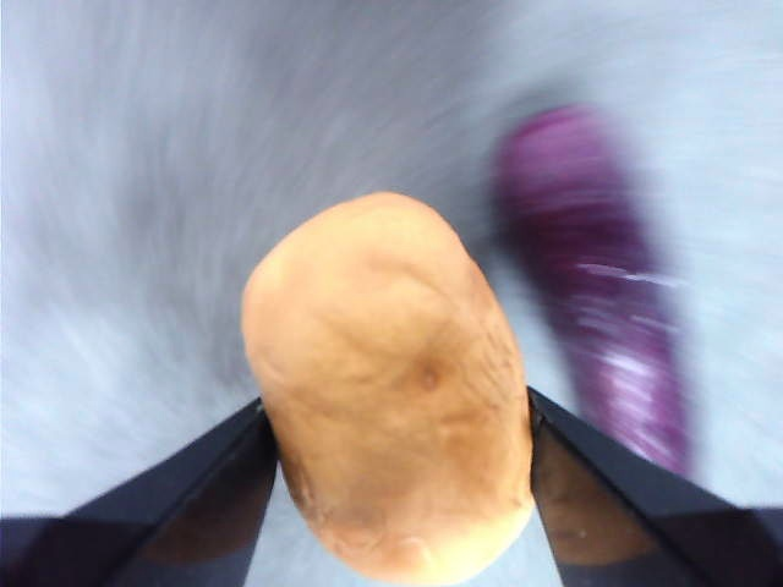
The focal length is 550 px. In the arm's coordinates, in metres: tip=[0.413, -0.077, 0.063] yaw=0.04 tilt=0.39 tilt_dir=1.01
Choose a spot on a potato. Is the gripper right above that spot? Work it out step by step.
Potato: at (392, 391)
Going straight down, the gripper lands at: (400, 406)
Gap right in the picture ≈ -0.008 m
Gap up in the picture ≈ 0.010 m
Picture right, in the arm's axes = (cos(yaw), sin(yaw)) = (cos(0.04), sin(0.04)) = (0.999, 0.040)
Picture up, in the arm's axes = (-sin(yaw), cos(yaw)) = (-0.040, 0.999)
Move = gap right × picture right + gap up × picture up = -0.008 × (0.999, 0.040) + 0.010 × (-0.040, 0.999) = (-0.008, 0.010) m
Target = tip + move = (0.413, -0.077) + (-0.008, 0.010) = (0.405, -0.067) m
Distance to move = √((-0.008)² + 0.010²) = 0.013 m
Lined up (within 0.02 m)? 0.013 < 0.02, so yes
